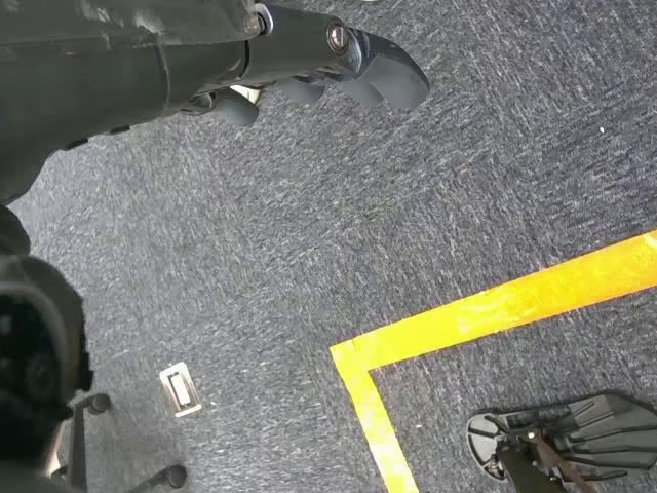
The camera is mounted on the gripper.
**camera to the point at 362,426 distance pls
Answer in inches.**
28.5 in

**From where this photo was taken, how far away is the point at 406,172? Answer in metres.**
0.646 m

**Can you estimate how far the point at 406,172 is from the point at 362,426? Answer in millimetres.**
411 mm

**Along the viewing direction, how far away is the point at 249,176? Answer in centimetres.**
80.3 cm

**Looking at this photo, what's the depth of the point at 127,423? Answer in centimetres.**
108.9 cm

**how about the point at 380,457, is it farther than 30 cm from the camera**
Yes

